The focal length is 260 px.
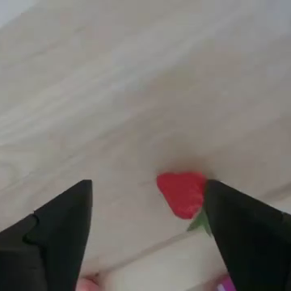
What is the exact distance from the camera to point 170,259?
8.16 inches

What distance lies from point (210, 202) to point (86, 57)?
126mm

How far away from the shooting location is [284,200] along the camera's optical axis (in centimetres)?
19.9

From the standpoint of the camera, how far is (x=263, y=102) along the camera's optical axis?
18.4cm

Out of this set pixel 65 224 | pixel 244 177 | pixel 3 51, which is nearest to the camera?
pixel 65 224

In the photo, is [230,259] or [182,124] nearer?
[230,259]

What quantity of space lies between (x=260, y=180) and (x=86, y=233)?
147 millimetres

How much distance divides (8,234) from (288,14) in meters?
0.197

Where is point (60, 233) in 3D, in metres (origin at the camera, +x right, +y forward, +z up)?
(-0.023, 0.068, -0.023)

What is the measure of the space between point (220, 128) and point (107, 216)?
105 millimetres

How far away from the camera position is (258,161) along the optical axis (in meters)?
0.193

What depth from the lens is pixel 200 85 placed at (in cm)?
18.0

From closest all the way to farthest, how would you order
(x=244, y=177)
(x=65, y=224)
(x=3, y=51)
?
1. (x=65, y=224)
2. (x=3, y=51)
3. (x=244, y=177)

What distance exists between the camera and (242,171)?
0.636ft

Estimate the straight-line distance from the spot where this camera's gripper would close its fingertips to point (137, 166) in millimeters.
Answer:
81

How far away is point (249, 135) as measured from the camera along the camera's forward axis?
0.618 feet

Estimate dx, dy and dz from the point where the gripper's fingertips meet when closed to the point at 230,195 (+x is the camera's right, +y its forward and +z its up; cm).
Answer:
(2.6, -2.0, 0.3)

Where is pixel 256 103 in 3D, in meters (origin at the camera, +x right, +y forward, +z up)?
(0.075, 0.184, 0.029)

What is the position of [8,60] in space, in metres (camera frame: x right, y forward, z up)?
(-0.093, 0.171, 0.058)

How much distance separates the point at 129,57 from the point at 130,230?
127 mm

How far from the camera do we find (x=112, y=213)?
197mm

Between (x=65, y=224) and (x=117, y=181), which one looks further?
(x=117, y=181)

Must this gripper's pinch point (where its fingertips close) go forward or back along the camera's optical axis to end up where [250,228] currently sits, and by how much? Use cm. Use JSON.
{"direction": "back", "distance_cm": 3.5}

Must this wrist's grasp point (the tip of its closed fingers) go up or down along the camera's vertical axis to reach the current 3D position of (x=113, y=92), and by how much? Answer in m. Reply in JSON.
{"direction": "up", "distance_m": 0.056}

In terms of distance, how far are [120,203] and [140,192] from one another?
1.8cm

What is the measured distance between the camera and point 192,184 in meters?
0.182

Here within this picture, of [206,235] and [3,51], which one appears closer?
[3,51]
